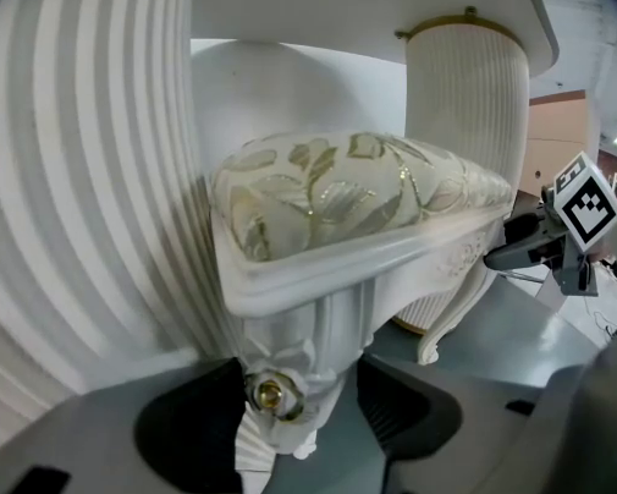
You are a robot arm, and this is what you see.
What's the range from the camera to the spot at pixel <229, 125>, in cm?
34.8 cm.
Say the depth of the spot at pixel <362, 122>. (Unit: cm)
44.4 cm.
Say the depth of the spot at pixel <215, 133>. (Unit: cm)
33.8 cm.
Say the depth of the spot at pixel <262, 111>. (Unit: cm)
37.2 cm.
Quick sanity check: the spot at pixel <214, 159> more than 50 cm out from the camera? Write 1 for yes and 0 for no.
0
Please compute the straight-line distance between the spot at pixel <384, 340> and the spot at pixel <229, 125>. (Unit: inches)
24.2 in.
